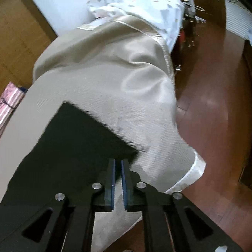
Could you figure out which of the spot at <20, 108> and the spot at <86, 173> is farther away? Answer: spot at <20, 108>
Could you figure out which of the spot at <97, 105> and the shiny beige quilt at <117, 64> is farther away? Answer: shiny beige quilt at <117, 64>
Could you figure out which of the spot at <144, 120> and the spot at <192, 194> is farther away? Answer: spot at <192, 194>
